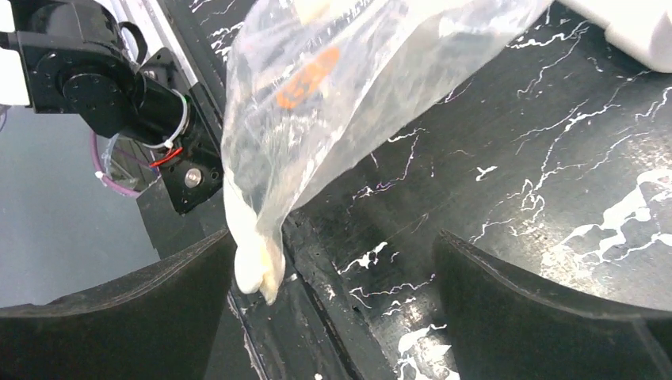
**How much is the distance from the spot at (x=551, y=129) to the spot at (x=112, y=131)? (in cm) Roughly is fine. Answer in JSON.**
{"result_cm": 34}

**Work out how far the spot at (x=112, y=131) is from the camera's viewpoint. (in cm) Roughly is fine. Answer in JSON.**
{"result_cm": 29}

**Out of the spot at (x=651, y=258) and the spot at (x=35, y=202), which is closer in? Answer in JSON.**
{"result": "spot at (x=651, y=258)"}

**What's the distance from my viewpoint to the spot at (x=551, y=129)? (in cm) Roughly is fine. Answer in JSON.**
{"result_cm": 23}

